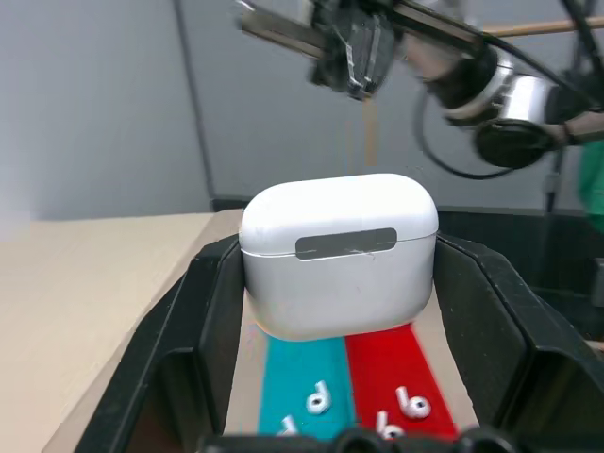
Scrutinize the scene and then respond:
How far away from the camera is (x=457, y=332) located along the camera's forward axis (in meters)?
0.08

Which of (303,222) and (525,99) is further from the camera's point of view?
(525,99)

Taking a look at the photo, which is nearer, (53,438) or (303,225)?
(303,225)

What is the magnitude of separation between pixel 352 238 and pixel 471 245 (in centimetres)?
2.8

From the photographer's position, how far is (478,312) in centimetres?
7.2

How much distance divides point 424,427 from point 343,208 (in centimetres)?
24.8

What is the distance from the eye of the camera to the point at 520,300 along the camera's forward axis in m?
0.06

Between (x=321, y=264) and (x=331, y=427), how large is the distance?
0.23 metres

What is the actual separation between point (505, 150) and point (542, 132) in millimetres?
33

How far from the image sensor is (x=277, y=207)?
0.09 m

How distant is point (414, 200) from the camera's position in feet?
0.29

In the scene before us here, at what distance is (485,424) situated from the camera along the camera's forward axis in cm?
6.9

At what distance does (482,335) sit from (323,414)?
0.812 feet

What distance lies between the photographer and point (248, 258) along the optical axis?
0.09m

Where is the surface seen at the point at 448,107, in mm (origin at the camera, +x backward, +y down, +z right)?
(-340, -110, 134)

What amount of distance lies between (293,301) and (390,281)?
24 millimetres

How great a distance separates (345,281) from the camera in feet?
0.29

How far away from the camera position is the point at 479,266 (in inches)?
3.03

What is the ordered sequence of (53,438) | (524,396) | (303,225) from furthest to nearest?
(53,438), (303,225), (524,396)

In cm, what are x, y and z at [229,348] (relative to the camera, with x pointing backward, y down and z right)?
(-7.9, 2.6, -1.5)

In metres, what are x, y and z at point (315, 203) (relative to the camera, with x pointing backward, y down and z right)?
(-0.088, -0.006, 0.003)

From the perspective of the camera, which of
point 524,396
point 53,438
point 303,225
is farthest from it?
point 53,438

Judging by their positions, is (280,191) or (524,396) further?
(280,191)
